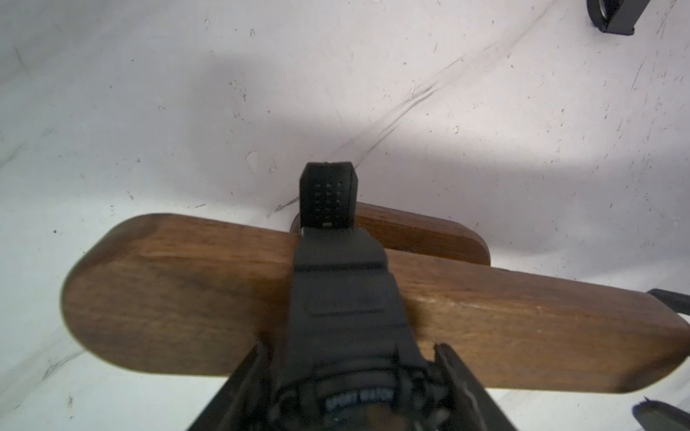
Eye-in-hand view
Q1. Could you check which is nearer to the camera, the black sport watch at column 342, row 301 or point column 13, row 149?
A1. the black sport watch at column 342, row 301

Q2. Can you tell me whether point column 678, row 101 or point column 327, row 140 is closer to the camera?
A2. point column 327, row 140

Q3. So is point column 272, row 413 further from the camera than 2.6cm, would you say? True or false?
A3. true

